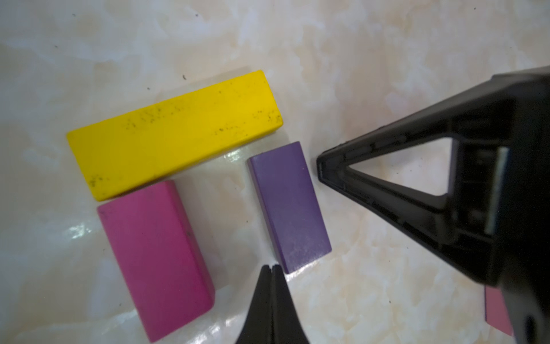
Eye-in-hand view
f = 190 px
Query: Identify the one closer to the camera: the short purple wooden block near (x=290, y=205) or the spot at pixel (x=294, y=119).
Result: short purple wooden block near (x=290, y=205)
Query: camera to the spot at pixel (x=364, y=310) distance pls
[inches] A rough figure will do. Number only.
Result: 5
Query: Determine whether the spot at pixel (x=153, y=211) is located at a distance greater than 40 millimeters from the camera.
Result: Yes
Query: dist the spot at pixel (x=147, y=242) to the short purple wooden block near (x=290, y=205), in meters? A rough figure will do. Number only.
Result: 0.07
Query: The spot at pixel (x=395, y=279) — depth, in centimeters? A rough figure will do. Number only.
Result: 13
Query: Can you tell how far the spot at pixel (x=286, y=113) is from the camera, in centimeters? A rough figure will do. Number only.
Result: 12
